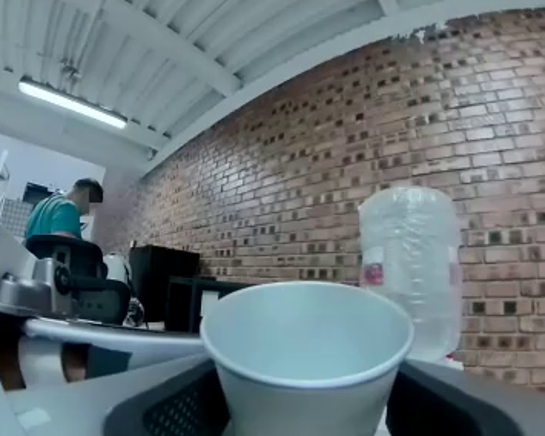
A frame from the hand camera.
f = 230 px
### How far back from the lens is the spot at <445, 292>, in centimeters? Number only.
39.1

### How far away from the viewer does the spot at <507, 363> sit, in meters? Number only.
0.413

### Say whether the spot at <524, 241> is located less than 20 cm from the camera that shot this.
no

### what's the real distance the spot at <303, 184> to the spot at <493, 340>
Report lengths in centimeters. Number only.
104.7

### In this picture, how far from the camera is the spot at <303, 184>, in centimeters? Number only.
118.2

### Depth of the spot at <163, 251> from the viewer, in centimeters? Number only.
142.3

